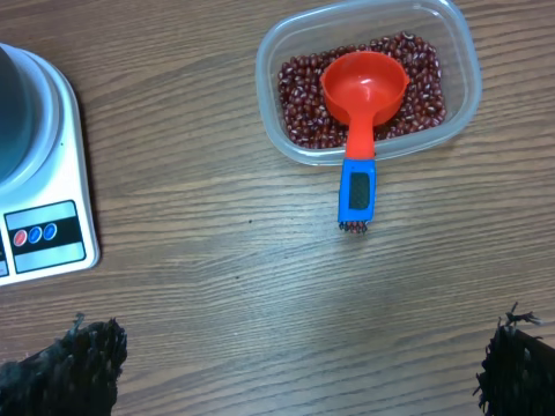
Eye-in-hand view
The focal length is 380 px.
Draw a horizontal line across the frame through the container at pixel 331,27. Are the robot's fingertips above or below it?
below
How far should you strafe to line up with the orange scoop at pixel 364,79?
1.8 inches right
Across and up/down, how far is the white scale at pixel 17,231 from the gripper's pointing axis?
10.3 inches left, 3.5 inches down
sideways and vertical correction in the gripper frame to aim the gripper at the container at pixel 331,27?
0.6 inches right, 3.0 inches up
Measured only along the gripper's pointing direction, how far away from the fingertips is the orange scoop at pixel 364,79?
~10.3 inches
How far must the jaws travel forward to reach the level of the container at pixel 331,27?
~9.9 inches
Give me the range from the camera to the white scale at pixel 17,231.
~13.1 inches
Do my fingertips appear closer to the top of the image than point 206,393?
yes
